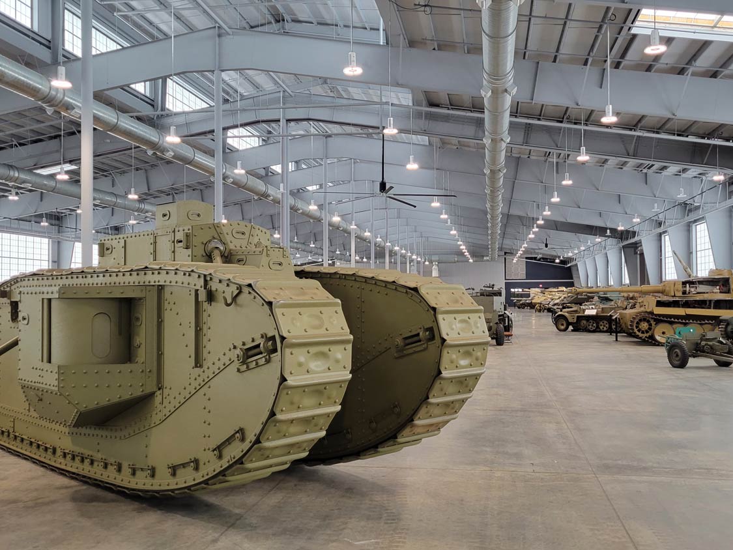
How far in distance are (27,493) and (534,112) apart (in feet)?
64.1

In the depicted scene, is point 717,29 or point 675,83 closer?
point 717,29

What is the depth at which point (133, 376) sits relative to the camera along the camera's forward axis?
19.1 feet

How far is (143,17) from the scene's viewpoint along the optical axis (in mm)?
19300

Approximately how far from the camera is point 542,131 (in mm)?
23954

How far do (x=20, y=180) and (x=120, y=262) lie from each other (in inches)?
799

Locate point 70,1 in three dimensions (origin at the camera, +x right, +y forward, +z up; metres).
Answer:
(-8.46, 18.24, 7.80)

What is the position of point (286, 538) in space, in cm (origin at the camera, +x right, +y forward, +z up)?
(-63, 499, -207)

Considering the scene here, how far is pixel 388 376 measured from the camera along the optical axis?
21.5 feet

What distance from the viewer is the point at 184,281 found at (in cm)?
554

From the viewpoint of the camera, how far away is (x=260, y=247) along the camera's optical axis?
7.42m

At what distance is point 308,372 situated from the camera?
15.3ft

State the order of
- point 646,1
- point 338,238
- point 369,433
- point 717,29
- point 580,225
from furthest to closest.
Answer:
1. point 338,238
2. point 580,225
3. point 717,29
4. point 646,1
5. point 369,433

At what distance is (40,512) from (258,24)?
17944 millimetres

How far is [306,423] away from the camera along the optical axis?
4857 millimetres

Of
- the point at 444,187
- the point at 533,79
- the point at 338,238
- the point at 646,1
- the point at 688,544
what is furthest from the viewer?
the point at 338,238

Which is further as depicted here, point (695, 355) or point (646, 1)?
point (695, 355)

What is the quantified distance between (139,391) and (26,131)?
22.5m

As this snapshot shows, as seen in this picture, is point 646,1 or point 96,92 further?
point 96,92

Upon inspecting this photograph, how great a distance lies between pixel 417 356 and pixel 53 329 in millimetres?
3477

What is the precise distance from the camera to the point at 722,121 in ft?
57.2

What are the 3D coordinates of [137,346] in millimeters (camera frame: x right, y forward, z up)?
(-2133, 5936, -664)

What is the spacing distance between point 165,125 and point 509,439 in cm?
2023
